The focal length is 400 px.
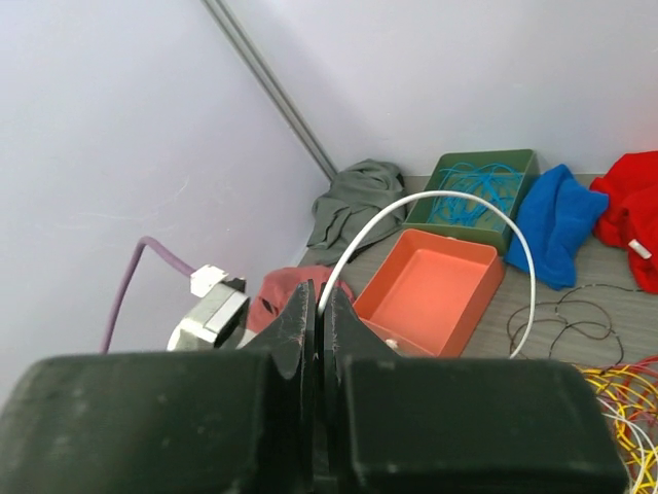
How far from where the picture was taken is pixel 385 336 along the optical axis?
0.64m

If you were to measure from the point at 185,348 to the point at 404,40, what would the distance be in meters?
0.61

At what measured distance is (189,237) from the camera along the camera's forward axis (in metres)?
0.81

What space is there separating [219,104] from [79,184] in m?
0.31

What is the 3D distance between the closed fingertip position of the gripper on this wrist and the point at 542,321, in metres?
0.52

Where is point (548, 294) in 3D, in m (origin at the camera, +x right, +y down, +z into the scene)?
(0.320, 0.071, 0.587)

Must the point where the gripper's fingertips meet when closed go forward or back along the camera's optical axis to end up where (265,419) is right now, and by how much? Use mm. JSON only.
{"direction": "back", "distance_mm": 111}

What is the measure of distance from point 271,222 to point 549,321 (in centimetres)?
61.4

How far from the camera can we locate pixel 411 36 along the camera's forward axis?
644mm

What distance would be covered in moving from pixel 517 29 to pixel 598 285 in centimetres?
37.4

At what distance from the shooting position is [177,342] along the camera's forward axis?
9.46 inches

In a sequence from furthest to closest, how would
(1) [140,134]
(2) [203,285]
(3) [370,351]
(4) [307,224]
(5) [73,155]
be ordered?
(4) [307,224]
(1) [140,134]
(5) [73,155]
(2) [203,285]
(3) [370,351]

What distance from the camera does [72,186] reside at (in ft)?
2.16

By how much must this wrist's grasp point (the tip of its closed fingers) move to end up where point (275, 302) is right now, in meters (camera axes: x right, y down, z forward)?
(-0.098, 0.082, 0.580)

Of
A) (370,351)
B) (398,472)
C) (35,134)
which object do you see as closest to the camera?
(398,472)

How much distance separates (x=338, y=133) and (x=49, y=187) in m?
0.58

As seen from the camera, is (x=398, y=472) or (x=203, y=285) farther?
(x=203, y=285)

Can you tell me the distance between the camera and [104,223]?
0.70 metres

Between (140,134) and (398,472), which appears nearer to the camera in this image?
(398,472)

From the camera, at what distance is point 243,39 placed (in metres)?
0.82

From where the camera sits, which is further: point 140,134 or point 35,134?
point 140,134

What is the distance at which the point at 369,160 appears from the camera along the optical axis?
94.7cm

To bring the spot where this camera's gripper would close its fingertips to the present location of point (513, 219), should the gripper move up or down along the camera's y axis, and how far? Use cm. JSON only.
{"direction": "up", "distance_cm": 6.2}

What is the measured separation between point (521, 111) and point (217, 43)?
0.59 meters

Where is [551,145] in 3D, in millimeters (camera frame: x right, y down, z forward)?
(374, -171, 676)

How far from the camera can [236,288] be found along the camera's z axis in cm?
25.5

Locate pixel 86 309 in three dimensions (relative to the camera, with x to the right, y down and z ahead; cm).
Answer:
(-42.4, 10.9, 69.4)
